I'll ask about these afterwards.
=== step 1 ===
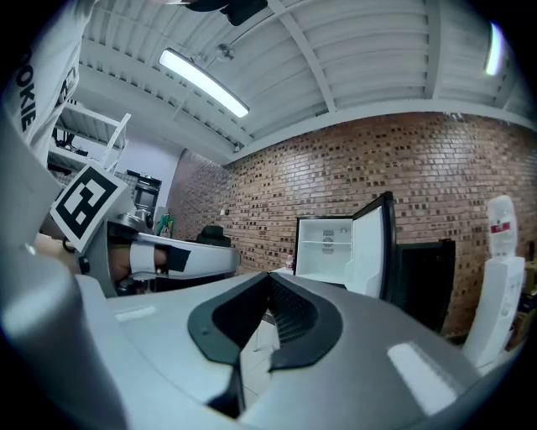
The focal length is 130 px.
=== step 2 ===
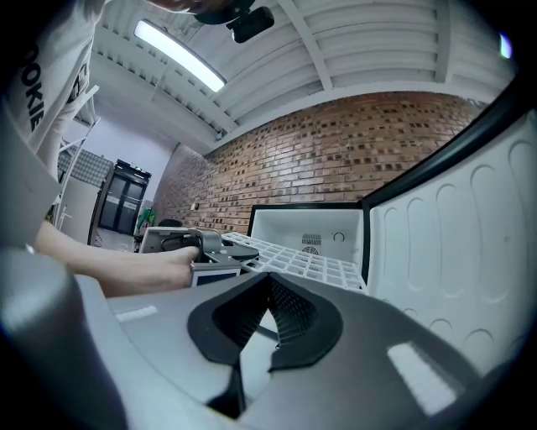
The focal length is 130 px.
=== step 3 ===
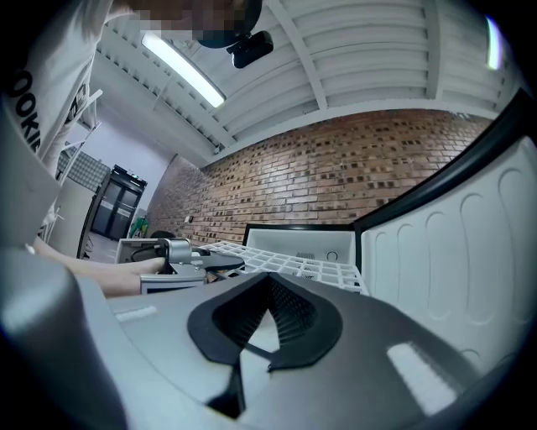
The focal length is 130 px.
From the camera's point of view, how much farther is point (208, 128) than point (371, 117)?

approximately 0.9 m

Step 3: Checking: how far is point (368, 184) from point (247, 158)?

approximately 1.3 m

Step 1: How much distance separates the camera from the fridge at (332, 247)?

approximately 0.9 m

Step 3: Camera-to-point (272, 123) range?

approximately 1.7 m

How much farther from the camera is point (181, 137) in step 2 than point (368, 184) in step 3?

1.1 m

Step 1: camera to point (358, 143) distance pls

approximately 1.1 m

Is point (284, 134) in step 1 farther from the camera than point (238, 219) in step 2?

yes

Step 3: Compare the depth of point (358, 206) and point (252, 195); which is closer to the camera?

point (358, 206)

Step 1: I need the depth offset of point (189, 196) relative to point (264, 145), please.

approximately 1.5 m

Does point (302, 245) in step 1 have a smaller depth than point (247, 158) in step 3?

yes

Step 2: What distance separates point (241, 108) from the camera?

approximately 1.6 m

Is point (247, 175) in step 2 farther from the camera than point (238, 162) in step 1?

no

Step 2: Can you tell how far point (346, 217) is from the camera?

approximately 0.4 m

